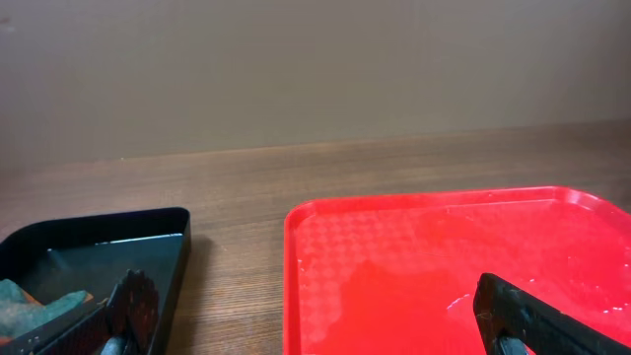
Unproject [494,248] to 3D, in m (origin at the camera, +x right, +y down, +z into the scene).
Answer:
(0.197, 0.078, 0.351)

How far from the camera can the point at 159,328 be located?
9.54 inches

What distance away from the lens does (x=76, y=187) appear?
492 millimetres

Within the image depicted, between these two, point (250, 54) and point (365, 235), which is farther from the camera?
point (250, 54)

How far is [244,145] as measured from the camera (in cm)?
60.7

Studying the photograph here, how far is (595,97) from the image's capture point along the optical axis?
671 millimetres

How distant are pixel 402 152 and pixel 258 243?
12.76 inches

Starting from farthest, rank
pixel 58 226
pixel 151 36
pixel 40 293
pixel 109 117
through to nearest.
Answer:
pixel 109 117, pixel 151 36, pixel 58 226, pixel 40 293

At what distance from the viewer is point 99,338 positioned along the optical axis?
7.2 centimetres

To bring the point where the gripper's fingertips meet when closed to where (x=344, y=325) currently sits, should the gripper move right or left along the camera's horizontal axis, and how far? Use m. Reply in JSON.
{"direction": "right", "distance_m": 0.026}

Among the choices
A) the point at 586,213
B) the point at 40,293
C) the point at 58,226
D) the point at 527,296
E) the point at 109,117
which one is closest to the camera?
the point at 527,296

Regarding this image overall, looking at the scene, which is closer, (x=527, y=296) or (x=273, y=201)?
(x=527, y=296)

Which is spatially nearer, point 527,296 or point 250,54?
point 527,296

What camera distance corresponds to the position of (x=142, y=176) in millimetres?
523

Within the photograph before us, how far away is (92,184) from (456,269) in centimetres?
53.4

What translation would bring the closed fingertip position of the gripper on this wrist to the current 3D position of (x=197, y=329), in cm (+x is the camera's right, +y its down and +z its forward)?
(-10.1, 9.7, 17.9)

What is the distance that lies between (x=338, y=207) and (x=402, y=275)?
125mm

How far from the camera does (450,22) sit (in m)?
0.551

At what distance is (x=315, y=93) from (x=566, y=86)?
519mm

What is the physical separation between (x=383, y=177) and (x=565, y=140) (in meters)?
0.395

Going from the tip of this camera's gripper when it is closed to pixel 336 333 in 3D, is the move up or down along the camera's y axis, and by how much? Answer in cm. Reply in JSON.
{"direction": "down", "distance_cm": 9.6}

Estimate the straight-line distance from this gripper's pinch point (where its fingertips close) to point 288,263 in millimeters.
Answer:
233

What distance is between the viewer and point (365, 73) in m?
0.574

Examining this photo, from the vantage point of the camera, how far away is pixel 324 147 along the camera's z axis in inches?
23.77

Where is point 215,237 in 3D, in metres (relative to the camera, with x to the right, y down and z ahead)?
(-0.120, 0.070, 0.383)

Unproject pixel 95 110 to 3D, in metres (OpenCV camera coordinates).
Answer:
(-0.374, -0.115, 0.537)

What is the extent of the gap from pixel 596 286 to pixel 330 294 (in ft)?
0.837
